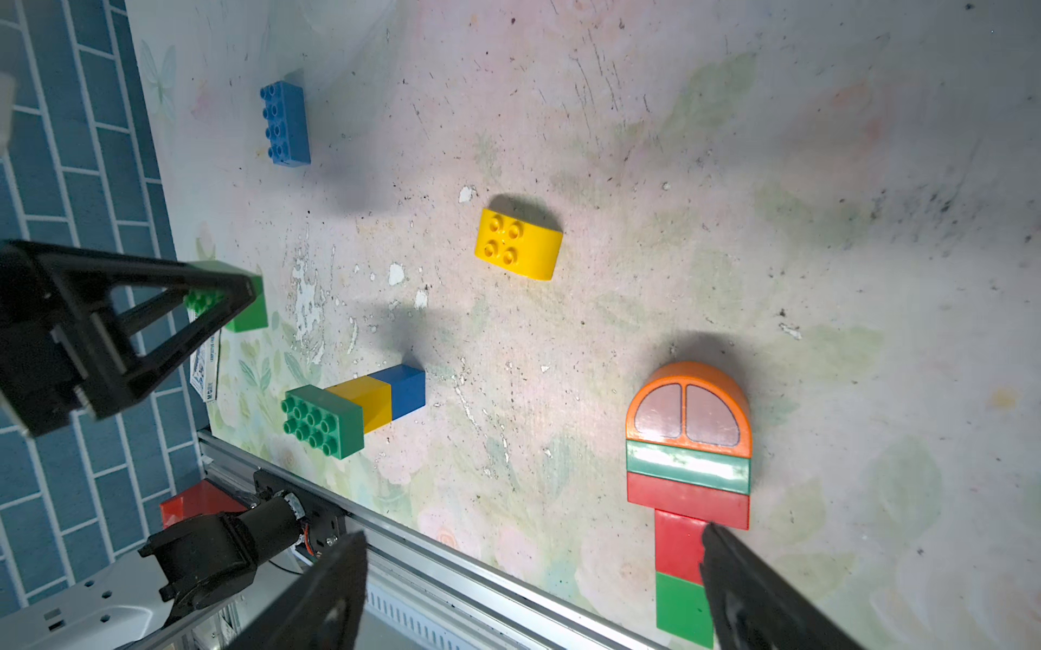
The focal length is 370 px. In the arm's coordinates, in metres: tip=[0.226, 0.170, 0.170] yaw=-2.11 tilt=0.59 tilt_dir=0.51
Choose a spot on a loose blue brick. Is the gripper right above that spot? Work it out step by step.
Loose blue brick: pixel (284, 122)
Going straight down, the gripper lands at: (642, 398)
Error right in the picture ≈ -0.343 m
Error up in the picture ≈ 0.188 m
Picture right, in the arm's axes = (cos(yaw), sin(yaw)) = (cos(-2.11), sin(-2.11)) = (-0.513, -0.858)
Picture up, in the arm's axes = (-sin(yaw), cos(yaw)) = (0.858, -0.513)
Move = error right · picture right + error up · picture up = -0.343 · (-0.513, -0.858) + 0.188 · (0.858, -0.513) = (0.337, 0.198) m
Goal = tip + move = (0.226, 0.170) + (0.337, 0.198) = (0.563, 0.368) m
Length of the move = √(0.337² + 0.198²) = 0.391 m
Lined up (within 0.02 m)? 0.391 ≥ 0.02, so no
